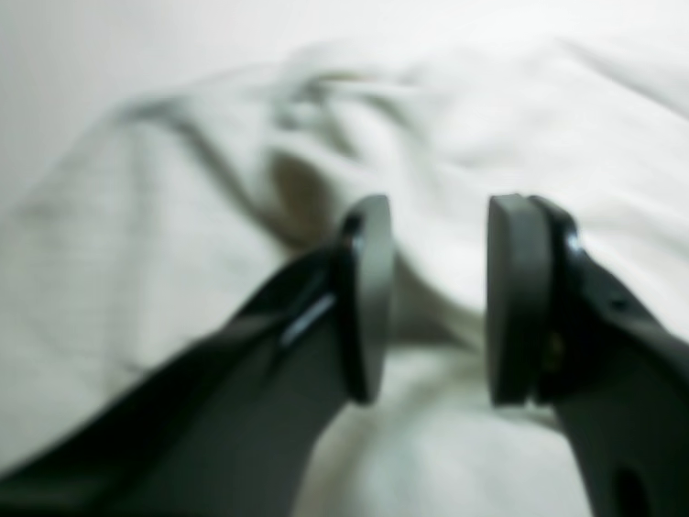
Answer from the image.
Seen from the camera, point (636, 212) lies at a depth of 226mm.
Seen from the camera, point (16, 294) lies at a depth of 241mm.
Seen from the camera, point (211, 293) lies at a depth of 232mm.
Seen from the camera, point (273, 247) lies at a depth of 238mm.
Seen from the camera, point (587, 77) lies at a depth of 257mm.
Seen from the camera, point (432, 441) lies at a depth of 199mm.
